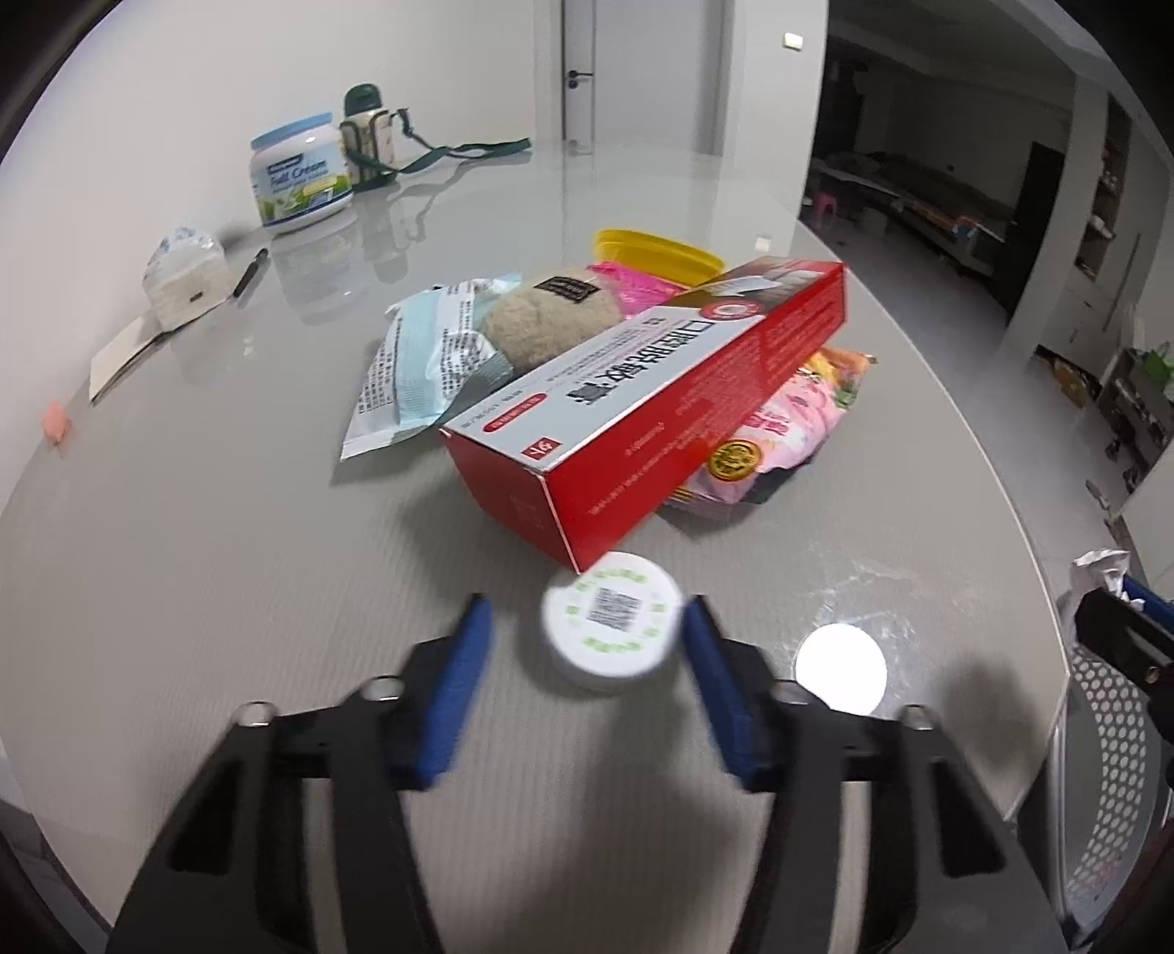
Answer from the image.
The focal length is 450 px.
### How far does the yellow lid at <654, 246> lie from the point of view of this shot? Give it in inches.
7.7 inches

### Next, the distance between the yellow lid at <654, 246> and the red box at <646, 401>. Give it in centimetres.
12.8 centimetres

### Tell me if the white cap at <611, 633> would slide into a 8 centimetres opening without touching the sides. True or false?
true

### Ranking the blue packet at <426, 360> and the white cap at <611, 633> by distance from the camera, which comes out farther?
the blue packet

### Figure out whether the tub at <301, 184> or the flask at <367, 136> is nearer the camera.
the tub

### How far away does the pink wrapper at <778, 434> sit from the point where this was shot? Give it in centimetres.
14.9 centimetres

